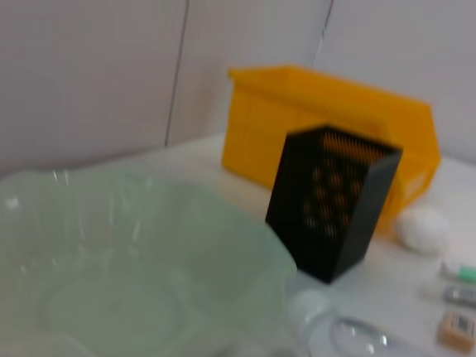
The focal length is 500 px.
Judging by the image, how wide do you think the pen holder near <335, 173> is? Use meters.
0.094

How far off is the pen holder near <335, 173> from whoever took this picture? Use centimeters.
38.0

